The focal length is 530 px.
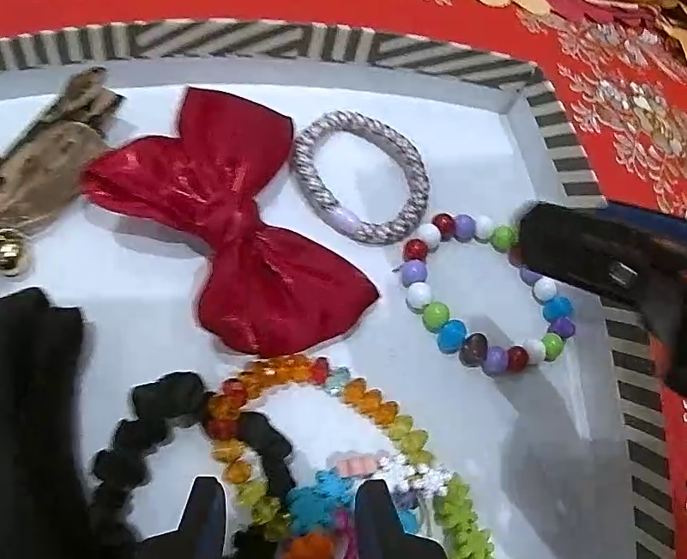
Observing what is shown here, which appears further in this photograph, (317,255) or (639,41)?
(639,41)

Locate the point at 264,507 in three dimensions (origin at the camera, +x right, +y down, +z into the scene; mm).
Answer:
(-21, 62, 135)

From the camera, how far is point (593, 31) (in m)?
0.346

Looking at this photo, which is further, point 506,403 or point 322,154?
point 322,154

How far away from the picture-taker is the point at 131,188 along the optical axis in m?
0.159

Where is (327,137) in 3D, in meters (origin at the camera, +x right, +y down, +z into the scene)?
(-0.006, -0.061, 0.221)

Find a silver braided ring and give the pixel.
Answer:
(363, 179)

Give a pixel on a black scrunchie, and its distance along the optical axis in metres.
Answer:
(140, 463), 0.142 metres

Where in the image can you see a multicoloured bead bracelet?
[483,351]

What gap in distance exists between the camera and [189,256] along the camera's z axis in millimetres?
183

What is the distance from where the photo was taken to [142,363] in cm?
16.2

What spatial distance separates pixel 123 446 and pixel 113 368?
2.9cm

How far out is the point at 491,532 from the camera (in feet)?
0.533

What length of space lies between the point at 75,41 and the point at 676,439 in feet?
1.029

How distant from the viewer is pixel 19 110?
197 millimetres

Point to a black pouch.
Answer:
(3, 446)

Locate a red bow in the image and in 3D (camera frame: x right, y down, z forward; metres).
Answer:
(243, 240), at (-0.032, -0.013, 0.167)

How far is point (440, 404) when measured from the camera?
0.179m

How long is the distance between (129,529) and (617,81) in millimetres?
383

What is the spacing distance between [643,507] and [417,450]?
0.286ft

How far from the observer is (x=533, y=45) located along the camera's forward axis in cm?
30.8
